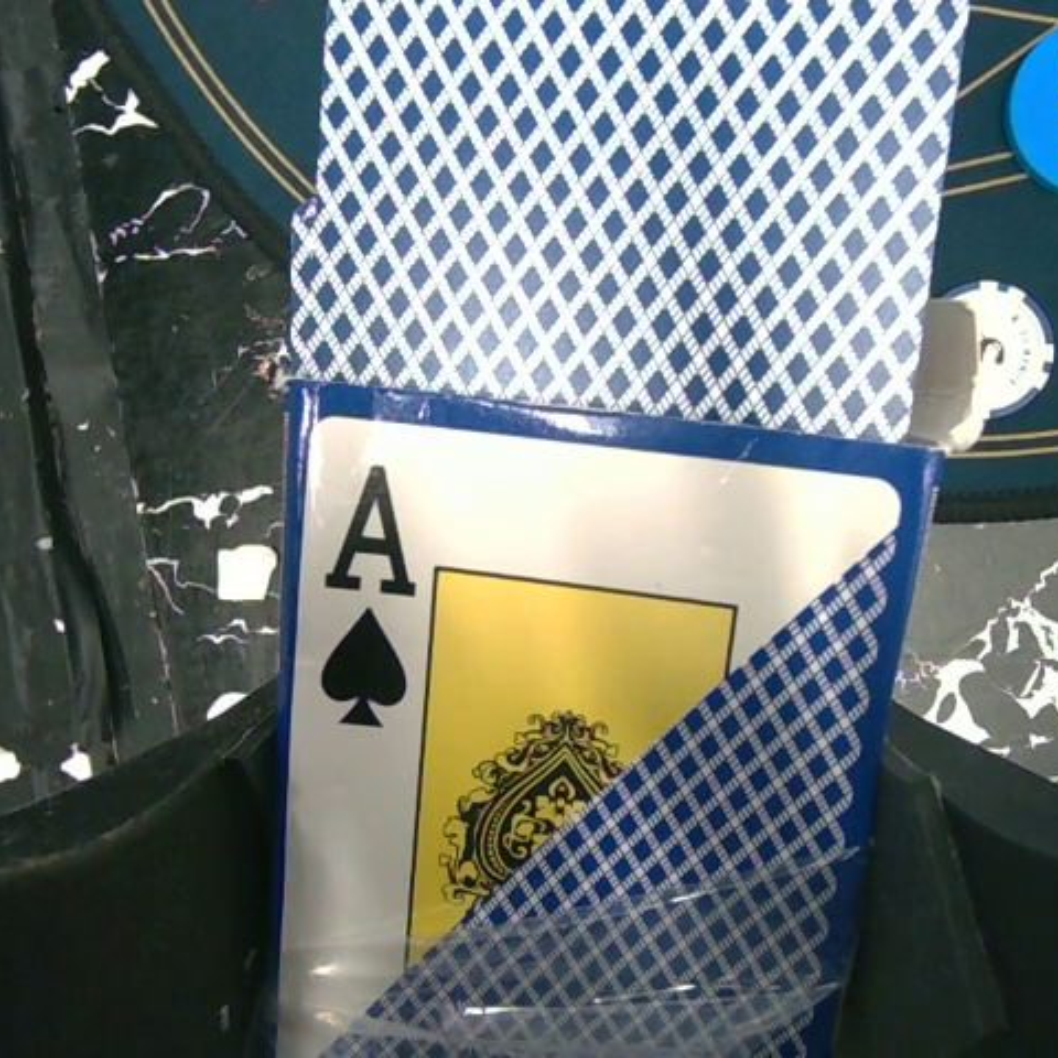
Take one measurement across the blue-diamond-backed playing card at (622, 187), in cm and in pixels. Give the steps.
True size ~ 6.0 cm
Edge pixels: (321, 155), (935, 222)
Apparent size = sqrt((935 - 321)**2 + (222 - 155)**2) = 618 px
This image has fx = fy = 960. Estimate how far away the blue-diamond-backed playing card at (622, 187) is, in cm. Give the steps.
Depth = focal length * true size / apparent size = 960 * 6.0 / 618 = 9.3 cm
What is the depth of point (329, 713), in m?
0.100
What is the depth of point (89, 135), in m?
0.298
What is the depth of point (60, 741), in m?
0.311
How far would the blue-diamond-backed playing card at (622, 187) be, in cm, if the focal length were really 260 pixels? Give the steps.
Depth = focal length * true size / apparent size = 260 * 6.0 / 618 = 2.5 cm
